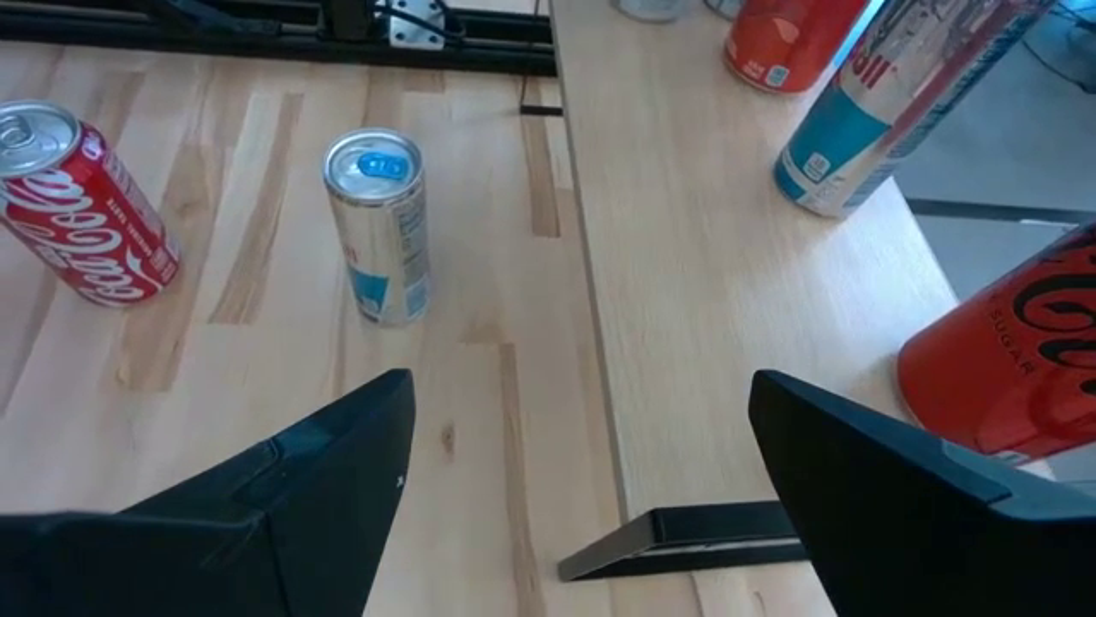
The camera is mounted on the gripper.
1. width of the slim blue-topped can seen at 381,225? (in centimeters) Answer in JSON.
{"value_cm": 4.9}
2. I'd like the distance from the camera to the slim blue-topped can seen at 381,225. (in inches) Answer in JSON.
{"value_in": 11.8}
